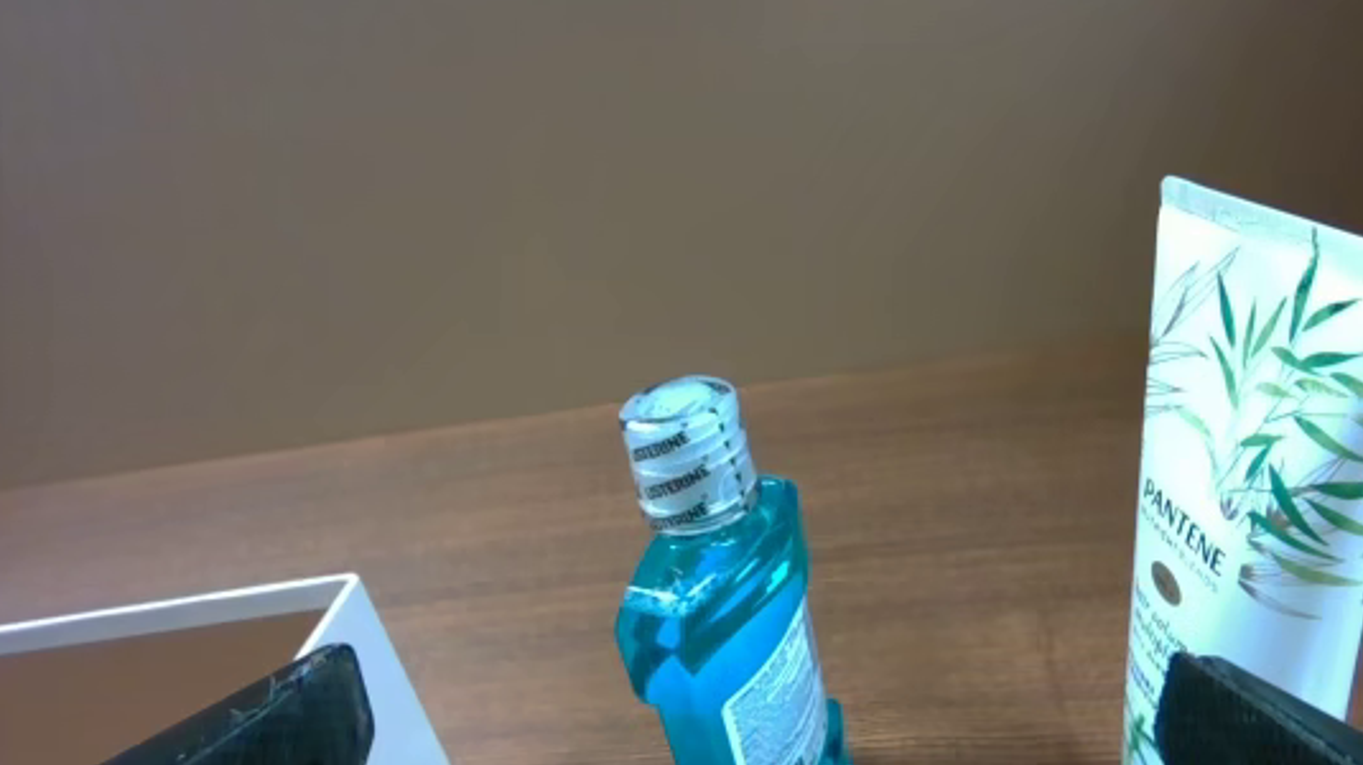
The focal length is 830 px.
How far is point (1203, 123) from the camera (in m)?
0.541
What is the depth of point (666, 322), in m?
0.615
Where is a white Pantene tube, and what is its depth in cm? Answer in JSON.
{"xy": [1264, 490], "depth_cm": 15.7}
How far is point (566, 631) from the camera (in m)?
0.408
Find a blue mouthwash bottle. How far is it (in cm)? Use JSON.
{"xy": [729, 643], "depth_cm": 21.3}
